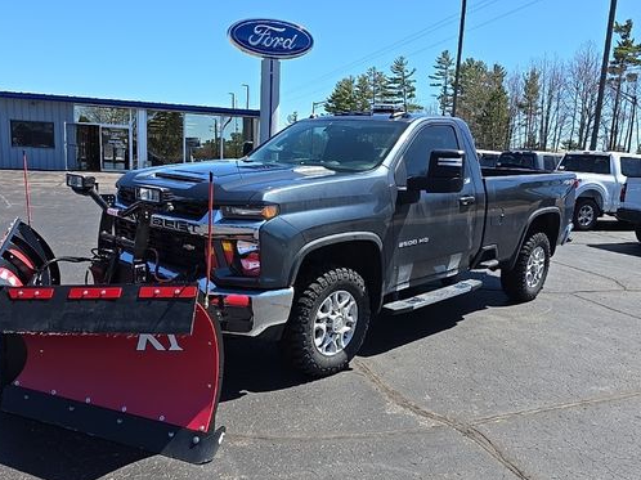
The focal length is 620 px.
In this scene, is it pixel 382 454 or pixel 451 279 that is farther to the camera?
pixel 451 279

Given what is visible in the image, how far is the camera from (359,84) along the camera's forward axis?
261 feet

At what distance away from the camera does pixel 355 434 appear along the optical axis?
12.4ft

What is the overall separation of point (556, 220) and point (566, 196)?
39cm

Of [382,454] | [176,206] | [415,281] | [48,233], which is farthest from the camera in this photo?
[48,233]

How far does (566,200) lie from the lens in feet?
26.0

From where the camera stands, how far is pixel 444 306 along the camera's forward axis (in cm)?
714

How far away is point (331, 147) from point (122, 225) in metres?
1.90

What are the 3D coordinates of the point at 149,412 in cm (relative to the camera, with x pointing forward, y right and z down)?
(326, -91, 92)

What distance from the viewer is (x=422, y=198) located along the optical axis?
17.2 feet

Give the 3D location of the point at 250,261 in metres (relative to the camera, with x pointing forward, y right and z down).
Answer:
(3.96, -0.45, 0.14)

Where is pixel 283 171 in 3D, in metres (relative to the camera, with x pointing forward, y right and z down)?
(4.71, -0.28, -0.51)

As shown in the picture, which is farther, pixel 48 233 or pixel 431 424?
pixel 48 233

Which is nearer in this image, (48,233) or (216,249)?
(216,249)

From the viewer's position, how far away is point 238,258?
13.0 feet

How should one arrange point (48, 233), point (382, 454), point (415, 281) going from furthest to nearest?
point (48, 233) → point (415, 281) → point (382, 454)

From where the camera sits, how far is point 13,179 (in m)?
23.3

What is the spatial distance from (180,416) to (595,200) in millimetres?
15195

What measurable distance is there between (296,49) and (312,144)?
13.6 meters

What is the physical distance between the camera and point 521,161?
18235 millimetres

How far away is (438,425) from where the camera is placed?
3982 mm

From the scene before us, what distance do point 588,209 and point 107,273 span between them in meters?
14.6

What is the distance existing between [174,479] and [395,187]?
9.24ft
